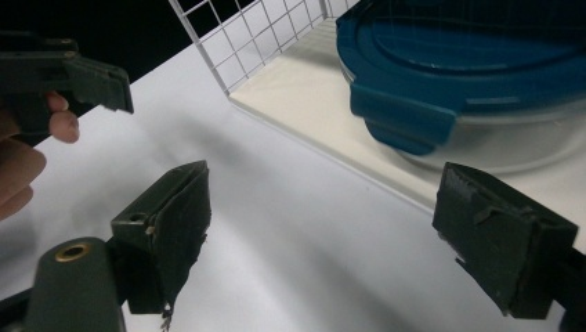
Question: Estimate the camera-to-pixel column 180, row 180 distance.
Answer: 79 millimetres

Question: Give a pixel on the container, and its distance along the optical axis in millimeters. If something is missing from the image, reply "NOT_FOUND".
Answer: column 484, row 68, 125 millimetres

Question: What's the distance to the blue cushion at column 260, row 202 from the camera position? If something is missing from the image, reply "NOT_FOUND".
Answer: NOT_FOUND

